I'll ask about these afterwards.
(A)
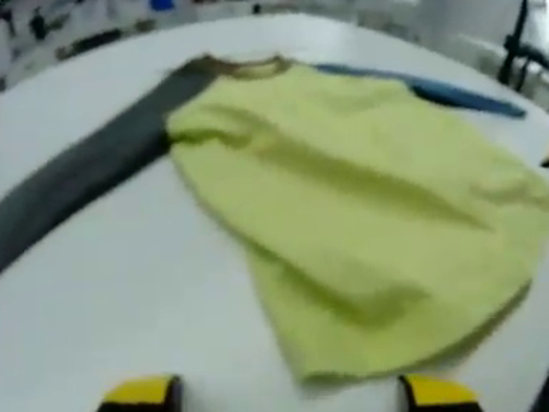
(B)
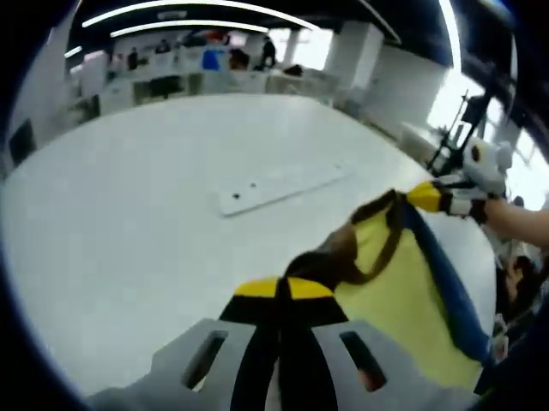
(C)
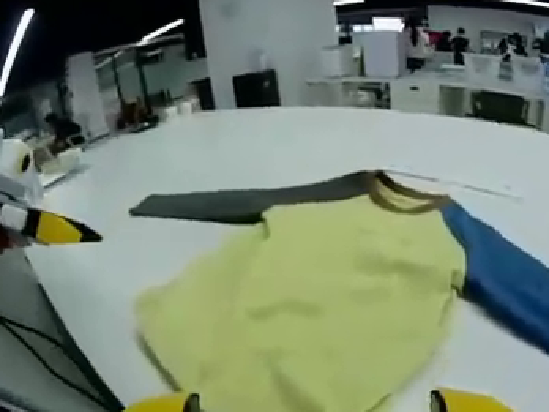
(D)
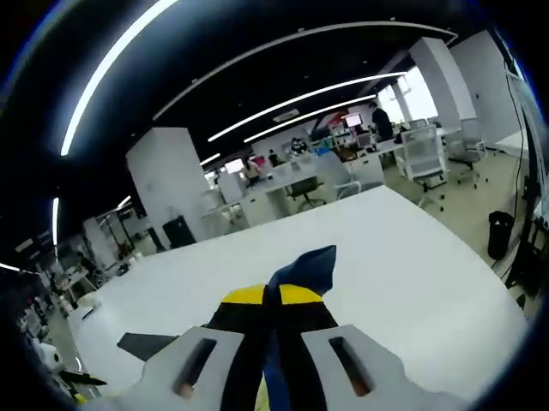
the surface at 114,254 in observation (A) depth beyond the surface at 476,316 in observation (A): 3.7 cm
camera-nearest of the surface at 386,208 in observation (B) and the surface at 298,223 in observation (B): The surface at 386,208 in observation (B)
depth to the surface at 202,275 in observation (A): 15.5 cm
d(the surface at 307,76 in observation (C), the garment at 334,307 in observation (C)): 317.8 cm
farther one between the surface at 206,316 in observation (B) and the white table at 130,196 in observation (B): The white table at 130,196 in observation (B)
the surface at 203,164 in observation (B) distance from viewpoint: 27.5 cm
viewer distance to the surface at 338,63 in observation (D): 302.5 cm
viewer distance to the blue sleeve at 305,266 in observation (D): 11.7 cm
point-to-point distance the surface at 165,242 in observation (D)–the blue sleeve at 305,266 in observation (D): 359.3 cm
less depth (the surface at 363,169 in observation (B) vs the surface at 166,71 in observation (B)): The surface at 363,169 in observation (B)
